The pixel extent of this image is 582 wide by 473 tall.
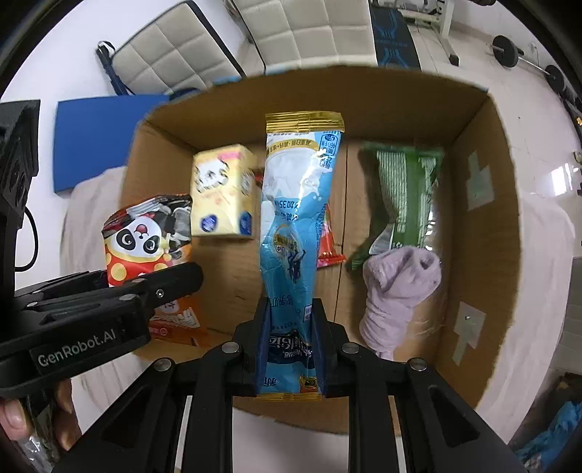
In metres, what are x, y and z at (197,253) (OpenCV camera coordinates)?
(-0.118, 0.007, 0.262)

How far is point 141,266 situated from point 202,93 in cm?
14.6

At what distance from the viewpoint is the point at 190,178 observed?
10.16 inches

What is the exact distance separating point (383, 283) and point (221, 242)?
0.18 metres

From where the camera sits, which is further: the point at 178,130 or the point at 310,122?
the point at 178,130

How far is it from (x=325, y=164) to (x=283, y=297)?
66 millimetres

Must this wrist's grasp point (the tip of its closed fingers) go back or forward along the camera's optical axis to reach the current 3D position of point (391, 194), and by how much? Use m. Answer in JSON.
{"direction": "forward", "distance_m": 0.030}

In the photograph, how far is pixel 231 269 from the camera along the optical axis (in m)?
0.25

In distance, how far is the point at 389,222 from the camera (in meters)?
0.17

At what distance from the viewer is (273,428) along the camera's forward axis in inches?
9.21

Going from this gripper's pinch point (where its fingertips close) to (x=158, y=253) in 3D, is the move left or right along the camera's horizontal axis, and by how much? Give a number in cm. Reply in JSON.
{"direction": "left", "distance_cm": 8.1}

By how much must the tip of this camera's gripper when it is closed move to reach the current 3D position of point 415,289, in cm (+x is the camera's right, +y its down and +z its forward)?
(8.0, -0.9, 0.0)

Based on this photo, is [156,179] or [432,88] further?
[156,179]

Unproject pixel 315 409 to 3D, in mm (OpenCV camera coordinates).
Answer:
(17, 117, 130)

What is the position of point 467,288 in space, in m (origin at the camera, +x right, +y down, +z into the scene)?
(0.151, 0.035, 0.146)

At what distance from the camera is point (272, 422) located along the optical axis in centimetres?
23.4

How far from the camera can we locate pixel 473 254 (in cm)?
14.1

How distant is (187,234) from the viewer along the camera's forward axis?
127 millimetres

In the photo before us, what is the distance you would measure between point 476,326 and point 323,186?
0.518ft

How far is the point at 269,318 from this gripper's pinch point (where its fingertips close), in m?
0.03

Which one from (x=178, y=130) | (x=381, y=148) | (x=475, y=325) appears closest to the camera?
(x=475, y=325)

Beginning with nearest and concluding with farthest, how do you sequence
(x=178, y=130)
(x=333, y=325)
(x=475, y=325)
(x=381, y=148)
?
(x=333, y=325) < (x=475, y=325) < (x=381, y=148) < (x=178, y=130)

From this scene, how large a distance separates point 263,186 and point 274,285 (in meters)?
0.05

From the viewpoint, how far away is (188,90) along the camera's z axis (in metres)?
0.58

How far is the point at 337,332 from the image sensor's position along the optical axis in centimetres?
9.1

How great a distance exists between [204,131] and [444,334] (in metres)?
0.33

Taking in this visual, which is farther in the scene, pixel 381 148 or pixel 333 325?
pixel 381 148
